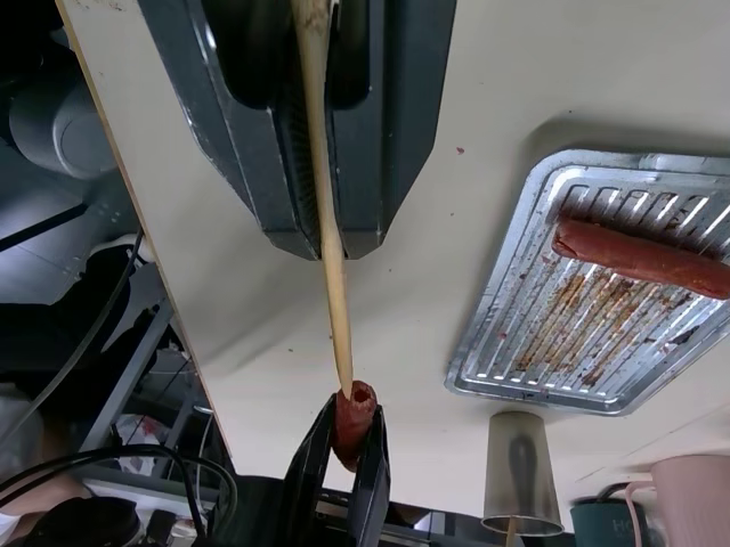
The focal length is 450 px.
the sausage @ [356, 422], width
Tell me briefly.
The width of the sausage @ [356, 422] is 13 mm.
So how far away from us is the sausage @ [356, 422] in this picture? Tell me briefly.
The distance between the lens and the sausage @ [356, 422] is 161 mm.
